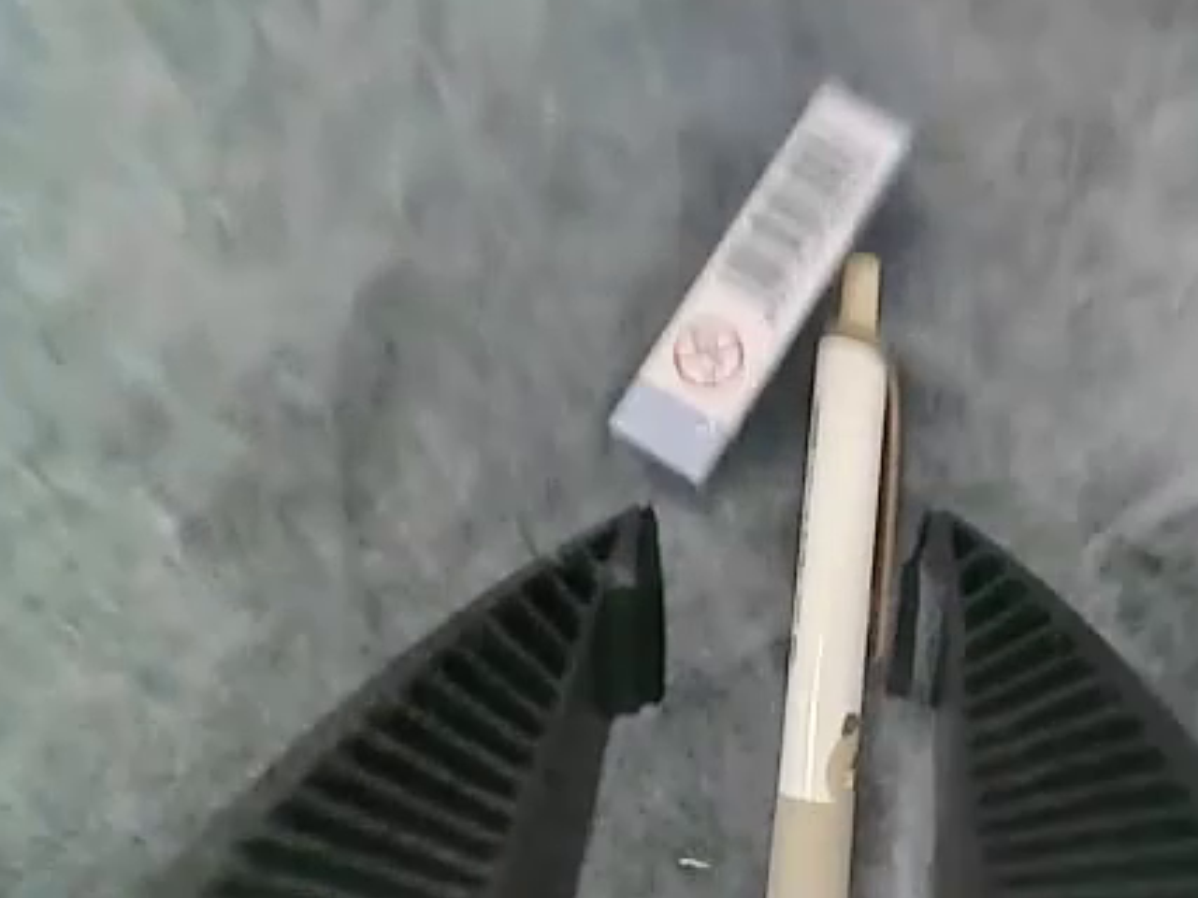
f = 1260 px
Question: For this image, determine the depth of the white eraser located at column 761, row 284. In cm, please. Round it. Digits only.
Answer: 18

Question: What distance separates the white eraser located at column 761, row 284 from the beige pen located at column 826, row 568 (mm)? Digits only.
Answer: 41

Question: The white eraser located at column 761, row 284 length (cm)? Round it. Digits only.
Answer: 6

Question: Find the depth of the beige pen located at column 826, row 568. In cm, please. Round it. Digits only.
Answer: 17

